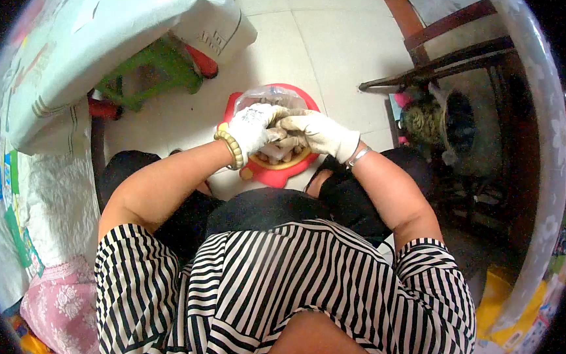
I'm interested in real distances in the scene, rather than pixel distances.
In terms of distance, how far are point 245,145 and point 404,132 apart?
2.228ft

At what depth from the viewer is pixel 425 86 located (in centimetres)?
55.6

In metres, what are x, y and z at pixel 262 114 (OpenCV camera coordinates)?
(-0.035, -0.112, 0.345)

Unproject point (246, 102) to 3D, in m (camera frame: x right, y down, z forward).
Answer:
(-0.097, -0.199, 0.500)

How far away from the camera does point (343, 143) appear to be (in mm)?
355

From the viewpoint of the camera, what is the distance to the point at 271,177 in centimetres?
63.3

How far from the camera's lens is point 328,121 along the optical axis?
0.359 meters

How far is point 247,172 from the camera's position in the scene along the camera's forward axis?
0.627m

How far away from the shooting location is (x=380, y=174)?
0.327 meters

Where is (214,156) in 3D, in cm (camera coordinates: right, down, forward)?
(-10.7, -3.3, 30.1)

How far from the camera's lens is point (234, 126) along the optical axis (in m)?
0.345

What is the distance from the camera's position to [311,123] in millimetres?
358

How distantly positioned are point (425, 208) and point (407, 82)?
24.76 inches

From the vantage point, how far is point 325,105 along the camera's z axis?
0.724 metres
